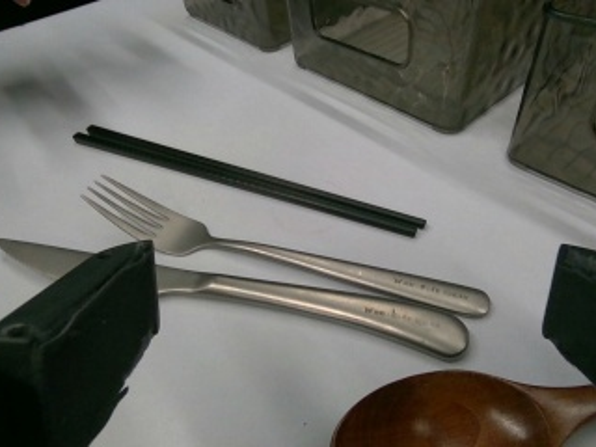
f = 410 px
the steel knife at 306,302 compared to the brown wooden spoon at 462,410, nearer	the brown wooden spoon
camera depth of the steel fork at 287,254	0.19 metres
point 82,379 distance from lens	0.06 metres
